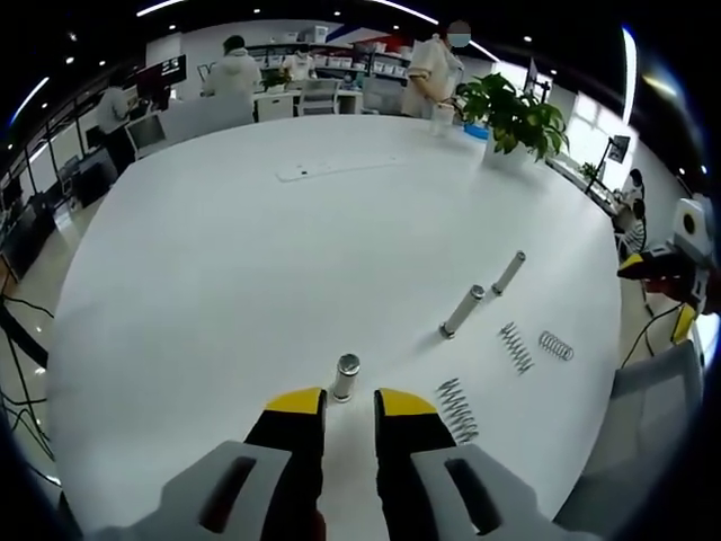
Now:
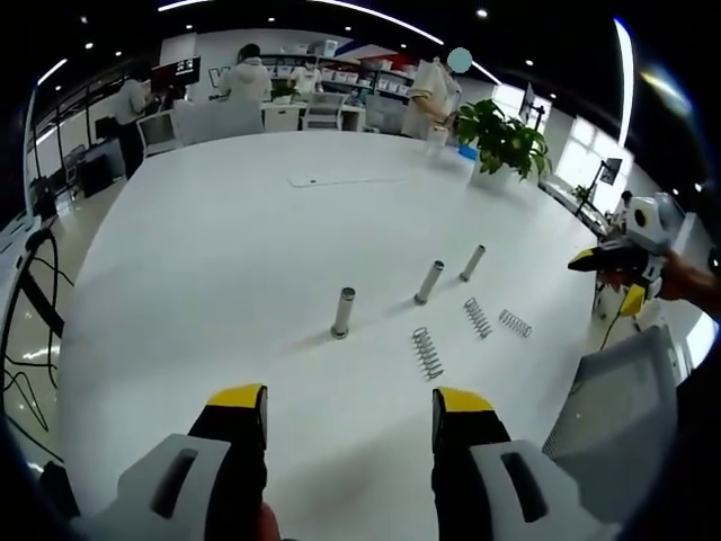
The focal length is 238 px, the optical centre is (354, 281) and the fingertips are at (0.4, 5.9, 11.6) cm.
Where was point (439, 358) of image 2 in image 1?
[472, 416]
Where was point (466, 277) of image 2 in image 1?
[500, 290]
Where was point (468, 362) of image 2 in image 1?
[506, 407]
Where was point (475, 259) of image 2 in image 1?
[513, 269]
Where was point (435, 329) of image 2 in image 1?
[467, 369]
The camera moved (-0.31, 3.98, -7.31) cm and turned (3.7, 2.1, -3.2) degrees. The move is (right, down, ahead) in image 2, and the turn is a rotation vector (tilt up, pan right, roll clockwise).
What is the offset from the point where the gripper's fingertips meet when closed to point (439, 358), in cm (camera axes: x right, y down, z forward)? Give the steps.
In image 1: (472, 416)
Lens distortion: too large to triangulate
Depth: about 22.5 cm
Right of the camera: about 8.7 cm
Down from the camera: about 7.8 cm
Offset = (right, down, depth) - fingertips = (8.7, 7.8, 22.5) - (0.4, 5.9, 11.6) = (8.3, 1.9, 10.9) cm
Between the fingers? no
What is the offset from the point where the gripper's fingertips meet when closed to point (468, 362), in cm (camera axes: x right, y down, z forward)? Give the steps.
In image 1: (506, 407)
Lens distortion: too large to triangulate
Depth: about 22.4 cm
Right of the camera: about 12.1 cm
Down from the camera: about 8.6 cm
Offset = (right, down, depth) - fingertips = (12.1, 8.6, 22.4) - (0.4, 5.9, 11.6) = (11.7, 2.7, 10.8) cm
Between the fingers? no
